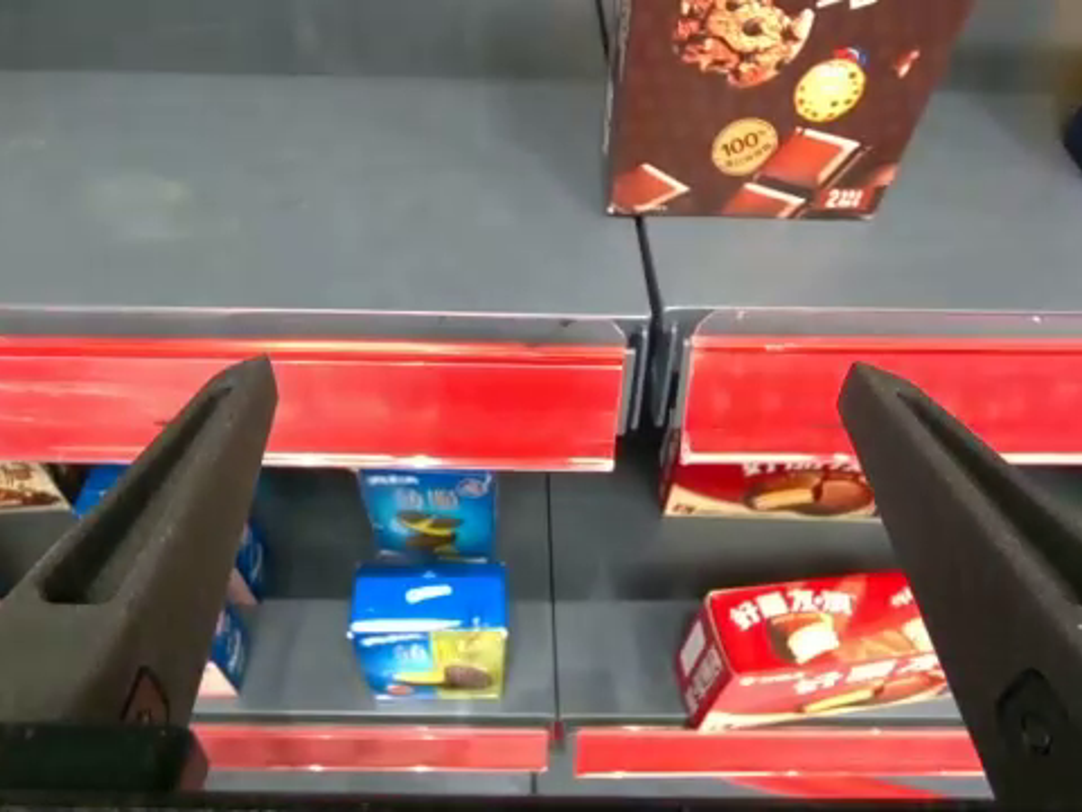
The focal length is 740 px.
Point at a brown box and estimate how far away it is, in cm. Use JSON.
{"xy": [772, 89], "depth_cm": 21.0}
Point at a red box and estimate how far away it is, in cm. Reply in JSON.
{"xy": [801, 650], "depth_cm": 47.7}
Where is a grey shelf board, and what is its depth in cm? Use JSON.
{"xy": [246, 161], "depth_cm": 26.4}
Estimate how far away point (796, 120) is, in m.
0.22
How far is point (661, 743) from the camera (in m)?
0.55
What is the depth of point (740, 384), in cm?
22.3
